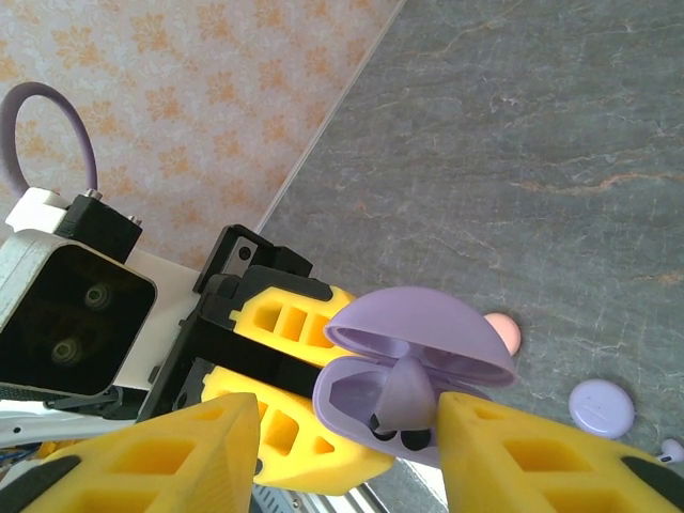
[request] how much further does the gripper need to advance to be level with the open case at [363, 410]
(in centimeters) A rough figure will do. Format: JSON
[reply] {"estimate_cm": 1}
